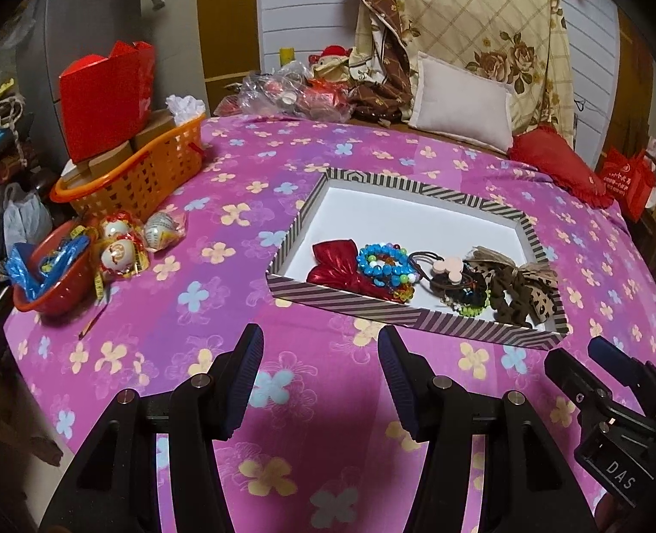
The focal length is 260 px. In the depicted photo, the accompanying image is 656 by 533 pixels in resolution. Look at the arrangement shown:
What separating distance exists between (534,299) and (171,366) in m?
0.40

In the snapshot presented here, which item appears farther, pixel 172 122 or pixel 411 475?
pixel 172 122

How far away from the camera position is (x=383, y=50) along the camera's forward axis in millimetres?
698

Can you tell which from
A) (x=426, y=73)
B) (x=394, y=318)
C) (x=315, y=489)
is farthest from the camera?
(x=426, y=73)

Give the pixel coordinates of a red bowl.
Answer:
(53, 284)

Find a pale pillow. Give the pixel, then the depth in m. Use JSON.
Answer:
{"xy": [460, 104], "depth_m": 0.738}

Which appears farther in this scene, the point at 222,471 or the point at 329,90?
the point at 329,90

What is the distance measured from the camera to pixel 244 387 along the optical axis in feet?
0.28

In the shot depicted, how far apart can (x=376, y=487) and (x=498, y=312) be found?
21.1 cm

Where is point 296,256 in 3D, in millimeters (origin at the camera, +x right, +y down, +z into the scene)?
(-36, -12, 309)

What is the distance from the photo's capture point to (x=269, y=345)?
0.765 feet

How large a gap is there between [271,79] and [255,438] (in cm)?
104.6

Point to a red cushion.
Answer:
[555, 164]

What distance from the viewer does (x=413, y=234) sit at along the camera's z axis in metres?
0.34

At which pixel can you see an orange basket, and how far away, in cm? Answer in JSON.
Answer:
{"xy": [151, 177], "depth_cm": 35.9}

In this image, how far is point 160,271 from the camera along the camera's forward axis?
0.959ft

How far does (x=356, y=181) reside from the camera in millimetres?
395

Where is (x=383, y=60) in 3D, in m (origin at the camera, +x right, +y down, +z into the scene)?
(0.206, -0.737, 0.723)

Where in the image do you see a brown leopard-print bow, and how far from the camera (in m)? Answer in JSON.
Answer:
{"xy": [525, 284], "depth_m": 0.251}

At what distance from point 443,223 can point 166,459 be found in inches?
17.08

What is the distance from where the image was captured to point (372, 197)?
1.302 ft

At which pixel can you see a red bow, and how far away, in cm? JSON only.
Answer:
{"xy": [336, 267], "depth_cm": 27.1}

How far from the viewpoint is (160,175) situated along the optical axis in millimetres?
381
